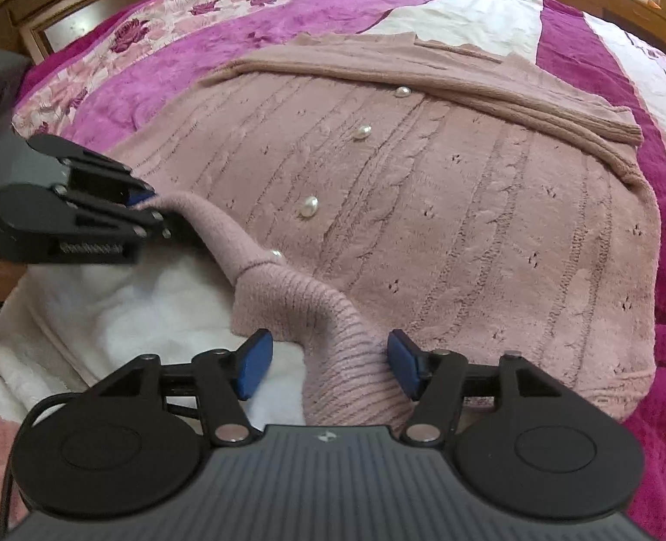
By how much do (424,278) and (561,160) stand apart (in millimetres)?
142

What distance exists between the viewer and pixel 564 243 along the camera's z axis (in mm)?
156

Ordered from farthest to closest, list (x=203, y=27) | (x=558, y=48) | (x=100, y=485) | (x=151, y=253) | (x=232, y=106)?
(x=203, y=27) > (x=558, y=48) > (x=232, y=106) > (x=151, y=253) > (x=100, y=485)

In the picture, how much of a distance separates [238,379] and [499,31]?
66.2 cm

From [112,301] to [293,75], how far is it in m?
0.269

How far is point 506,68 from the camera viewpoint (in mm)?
303

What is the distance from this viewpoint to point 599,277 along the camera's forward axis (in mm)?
144

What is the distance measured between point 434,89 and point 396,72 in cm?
3.8

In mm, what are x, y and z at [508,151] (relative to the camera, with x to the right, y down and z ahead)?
(125, -83, 194)

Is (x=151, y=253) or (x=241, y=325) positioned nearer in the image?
(x=241, y=325)

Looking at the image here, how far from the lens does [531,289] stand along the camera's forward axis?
0.154m

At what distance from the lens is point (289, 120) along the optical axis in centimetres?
24.7

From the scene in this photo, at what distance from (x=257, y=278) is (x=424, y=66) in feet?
0.851

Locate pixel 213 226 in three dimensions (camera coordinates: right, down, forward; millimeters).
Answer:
(-68, -25, 176)

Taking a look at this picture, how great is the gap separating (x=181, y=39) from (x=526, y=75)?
686 mm

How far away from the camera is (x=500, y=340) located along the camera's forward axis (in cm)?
14.5

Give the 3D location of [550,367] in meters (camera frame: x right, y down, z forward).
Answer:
(0.103, 0.047, 0.123)

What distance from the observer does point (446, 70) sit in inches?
10.07

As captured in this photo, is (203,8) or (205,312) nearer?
(205,312)

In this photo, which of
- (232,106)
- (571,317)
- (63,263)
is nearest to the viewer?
(63,263)

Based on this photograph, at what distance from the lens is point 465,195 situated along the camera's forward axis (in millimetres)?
185

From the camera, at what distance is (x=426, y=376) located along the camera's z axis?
9.3 cm
